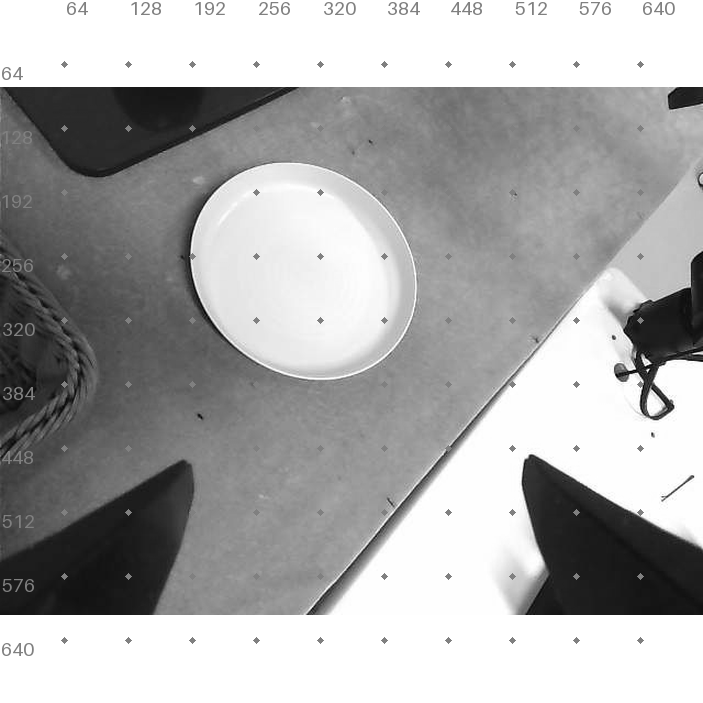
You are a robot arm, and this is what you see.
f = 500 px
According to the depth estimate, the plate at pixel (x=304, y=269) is 41.5 cm from the camera.
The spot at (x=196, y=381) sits 36.2 cm from the camera.
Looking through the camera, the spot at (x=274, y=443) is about 37.1 cm away.
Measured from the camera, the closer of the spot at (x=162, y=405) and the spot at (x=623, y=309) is the spot at (x=162, y=405).
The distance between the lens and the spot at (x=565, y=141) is 58.9 cm.
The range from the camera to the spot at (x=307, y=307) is 40.6 cm.
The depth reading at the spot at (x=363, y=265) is 43.7 cm.
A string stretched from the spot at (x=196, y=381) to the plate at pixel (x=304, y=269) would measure 12.7 cm.
